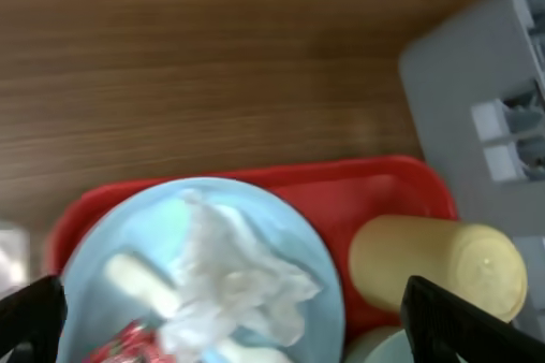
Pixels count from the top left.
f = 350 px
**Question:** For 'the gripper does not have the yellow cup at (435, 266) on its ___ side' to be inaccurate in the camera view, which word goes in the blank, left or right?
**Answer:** right

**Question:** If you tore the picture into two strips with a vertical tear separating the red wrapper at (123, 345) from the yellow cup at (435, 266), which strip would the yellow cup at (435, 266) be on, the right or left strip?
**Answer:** right

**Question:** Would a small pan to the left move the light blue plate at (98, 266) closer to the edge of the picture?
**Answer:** no

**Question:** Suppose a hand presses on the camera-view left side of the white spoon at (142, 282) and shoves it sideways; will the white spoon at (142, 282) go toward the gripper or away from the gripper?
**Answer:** toward the gripper

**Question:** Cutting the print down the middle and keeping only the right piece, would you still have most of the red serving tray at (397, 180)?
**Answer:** yes

